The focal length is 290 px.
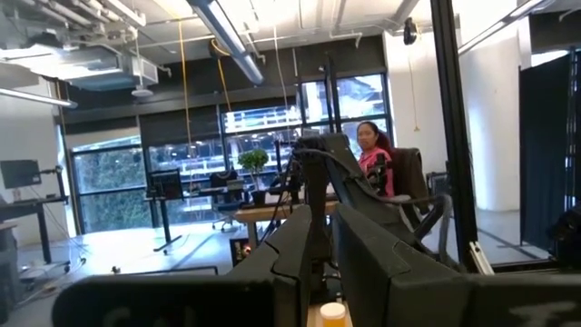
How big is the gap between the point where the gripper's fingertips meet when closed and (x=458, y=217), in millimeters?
682

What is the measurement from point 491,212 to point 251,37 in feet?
13.568

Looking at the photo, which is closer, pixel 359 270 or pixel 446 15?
pixel 359 270

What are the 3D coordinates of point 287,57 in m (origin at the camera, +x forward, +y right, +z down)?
(4.693, -0.100, -1.735)

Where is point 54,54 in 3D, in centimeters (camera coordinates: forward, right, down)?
(356.1, -292.5, -137.5)

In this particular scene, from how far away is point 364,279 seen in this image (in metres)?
0.073

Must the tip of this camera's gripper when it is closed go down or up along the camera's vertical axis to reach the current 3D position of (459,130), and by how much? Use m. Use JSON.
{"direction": "up", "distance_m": 0.100}

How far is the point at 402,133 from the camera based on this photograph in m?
4.546

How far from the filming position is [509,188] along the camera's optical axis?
3.537 m

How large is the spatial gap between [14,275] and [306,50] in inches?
178.40

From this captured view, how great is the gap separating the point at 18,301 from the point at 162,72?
3420mm

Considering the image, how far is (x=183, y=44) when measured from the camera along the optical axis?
425.4 cm

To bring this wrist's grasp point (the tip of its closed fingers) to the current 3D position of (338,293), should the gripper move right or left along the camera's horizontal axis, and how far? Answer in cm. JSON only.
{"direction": "right", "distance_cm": 9.4}

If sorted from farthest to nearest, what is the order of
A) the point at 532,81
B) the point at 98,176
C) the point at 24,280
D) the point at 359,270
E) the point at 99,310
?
the point at 98,176 > the point at 24,280 > the point at 532,81 > the point at 359,270 > the point at 99,310

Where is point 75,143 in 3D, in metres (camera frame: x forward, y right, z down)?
(4.699, -3.518, -0.375)

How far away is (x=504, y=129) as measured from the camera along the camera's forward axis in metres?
3.536

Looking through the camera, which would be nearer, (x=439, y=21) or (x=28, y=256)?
(x=439, y=21)

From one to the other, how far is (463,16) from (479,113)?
1305 mm

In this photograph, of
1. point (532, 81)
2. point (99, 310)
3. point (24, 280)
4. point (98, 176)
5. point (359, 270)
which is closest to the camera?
point (99, 310)

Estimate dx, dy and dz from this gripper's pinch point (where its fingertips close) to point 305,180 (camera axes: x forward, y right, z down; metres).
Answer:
(0.461, 0.013, 0.008)

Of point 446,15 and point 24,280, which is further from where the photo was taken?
point 24,280

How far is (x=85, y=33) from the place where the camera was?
3412 mm

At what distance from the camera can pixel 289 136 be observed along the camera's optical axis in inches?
184.48

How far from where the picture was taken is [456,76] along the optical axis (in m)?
0.657

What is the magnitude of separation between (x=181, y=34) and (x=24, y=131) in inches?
99.88

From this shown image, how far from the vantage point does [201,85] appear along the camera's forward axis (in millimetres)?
4683

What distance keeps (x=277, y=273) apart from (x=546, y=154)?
346.1 centimetres
